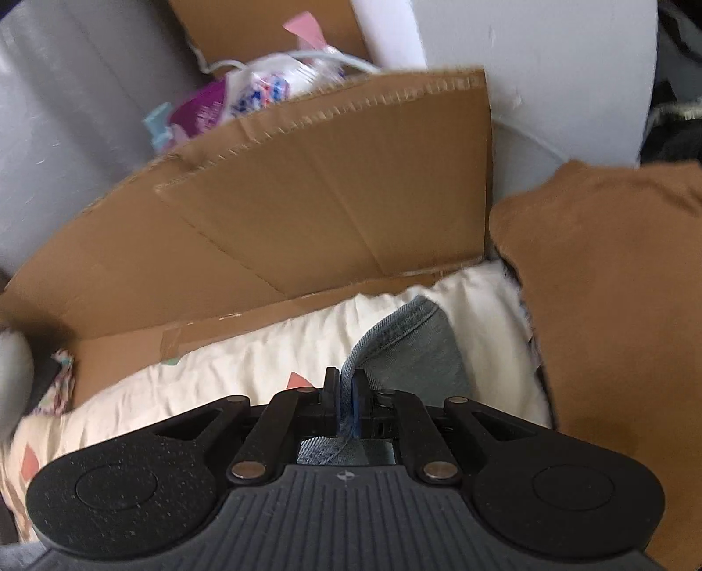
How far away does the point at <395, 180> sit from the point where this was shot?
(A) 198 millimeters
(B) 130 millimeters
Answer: (A)
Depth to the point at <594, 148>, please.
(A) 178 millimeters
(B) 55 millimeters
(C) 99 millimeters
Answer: (A)
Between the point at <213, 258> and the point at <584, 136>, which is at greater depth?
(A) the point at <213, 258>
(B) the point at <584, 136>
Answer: (A)
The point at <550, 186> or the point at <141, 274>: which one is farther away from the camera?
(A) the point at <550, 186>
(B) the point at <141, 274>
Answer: (B)
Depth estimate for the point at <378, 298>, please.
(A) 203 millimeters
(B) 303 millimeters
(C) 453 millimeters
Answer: (B)
